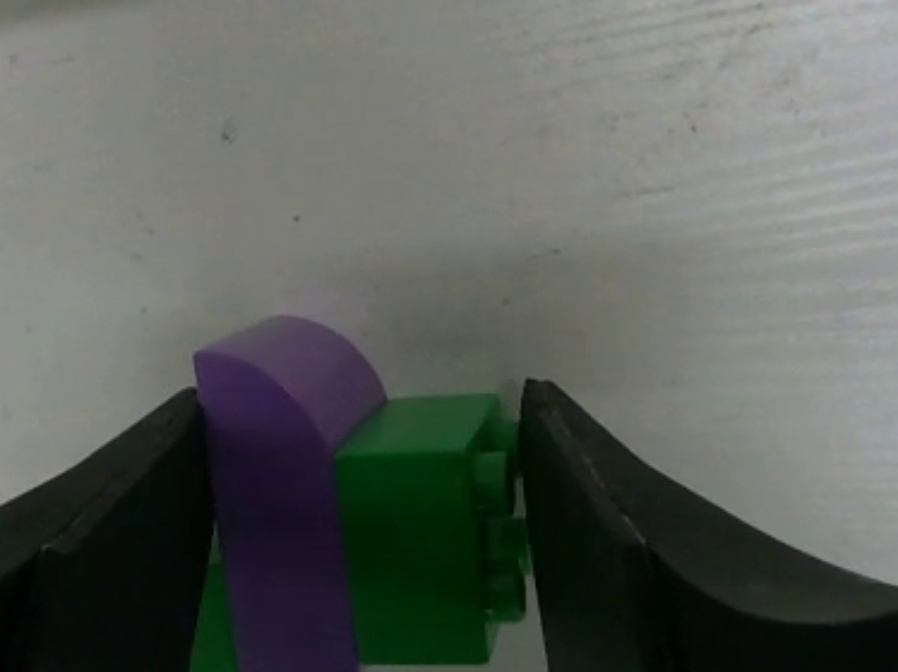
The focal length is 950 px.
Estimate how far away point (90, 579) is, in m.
0.090
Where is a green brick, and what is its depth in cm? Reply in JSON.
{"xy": [428, 469], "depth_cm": 12.9}
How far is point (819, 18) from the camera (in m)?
0.139
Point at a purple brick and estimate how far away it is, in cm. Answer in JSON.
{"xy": [284, 385], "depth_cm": 13.2}
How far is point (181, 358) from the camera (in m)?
0.171
